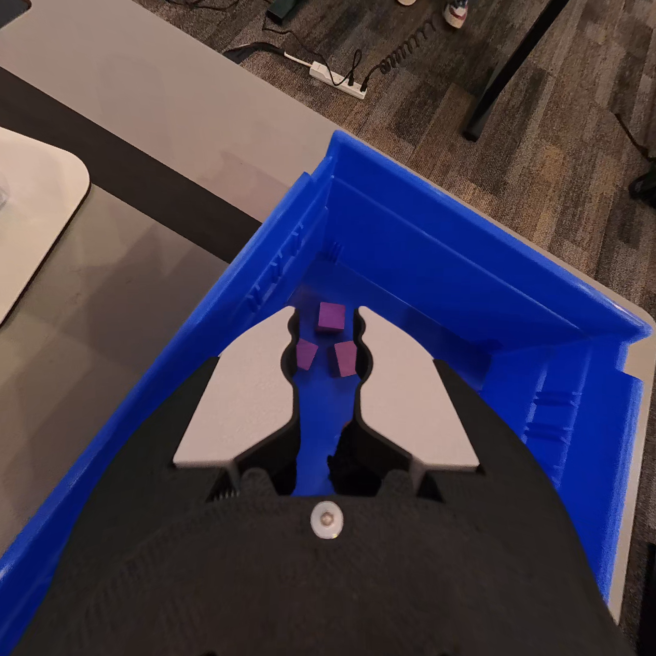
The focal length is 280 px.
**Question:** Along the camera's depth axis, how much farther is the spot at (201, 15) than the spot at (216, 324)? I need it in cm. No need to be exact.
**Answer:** My estimate is 107 centimeters.

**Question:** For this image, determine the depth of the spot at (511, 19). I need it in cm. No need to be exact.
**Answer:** Its depth is about 160 centimeters.

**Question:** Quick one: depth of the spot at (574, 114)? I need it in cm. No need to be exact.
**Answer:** It's about 151 centimeters away.

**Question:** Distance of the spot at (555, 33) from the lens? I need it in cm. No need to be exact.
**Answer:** 165 centimeters from the camera.

